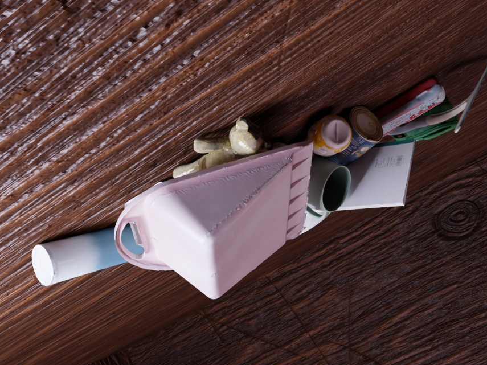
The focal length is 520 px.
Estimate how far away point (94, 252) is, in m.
0.820
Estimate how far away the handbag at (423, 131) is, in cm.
116.9
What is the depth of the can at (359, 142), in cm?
93.5
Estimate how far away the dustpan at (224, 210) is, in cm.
76.0
